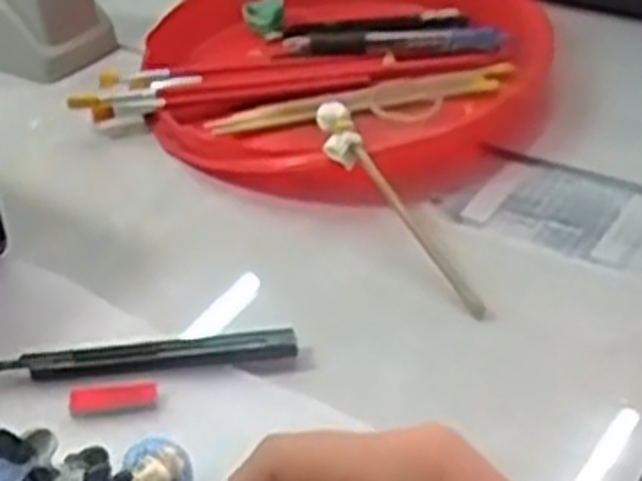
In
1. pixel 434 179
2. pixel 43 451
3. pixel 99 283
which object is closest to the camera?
pixel 43 451

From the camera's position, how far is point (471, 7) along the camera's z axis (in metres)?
0.763

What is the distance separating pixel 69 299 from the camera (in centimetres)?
53.4

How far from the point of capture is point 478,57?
28.06 inches

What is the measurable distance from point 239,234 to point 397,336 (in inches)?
4.41

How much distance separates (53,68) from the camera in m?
0.739

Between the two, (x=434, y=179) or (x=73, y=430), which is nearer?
(x=73, y=430)

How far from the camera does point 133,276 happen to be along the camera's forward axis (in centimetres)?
55.9

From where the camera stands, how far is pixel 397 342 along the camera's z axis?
505 mm

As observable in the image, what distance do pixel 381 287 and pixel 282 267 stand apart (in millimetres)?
50

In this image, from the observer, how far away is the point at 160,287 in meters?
0.550

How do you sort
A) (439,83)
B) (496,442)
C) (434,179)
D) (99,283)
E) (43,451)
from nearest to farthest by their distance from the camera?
(43,451) → (496,442) → (99,283) → (434,179) → (439,83)

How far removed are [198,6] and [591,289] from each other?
13.73 inches

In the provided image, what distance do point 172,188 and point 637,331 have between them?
26.1 centimetres

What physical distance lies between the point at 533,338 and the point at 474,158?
0.496 ft

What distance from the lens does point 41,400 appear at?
1.561 ft

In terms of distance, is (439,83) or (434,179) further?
(439,83)

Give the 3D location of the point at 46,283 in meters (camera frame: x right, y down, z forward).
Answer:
(-0.136, 0.022, 0.547)

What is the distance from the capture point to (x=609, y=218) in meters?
0.571

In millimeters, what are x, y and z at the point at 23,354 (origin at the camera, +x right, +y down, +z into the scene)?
(-134, 51, 495)

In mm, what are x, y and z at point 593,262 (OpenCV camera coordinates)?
(131, 10, 546)

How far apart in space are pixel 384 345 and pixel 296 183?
0.426ft

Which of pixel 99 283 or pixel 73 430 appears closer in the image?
pixel 73 430
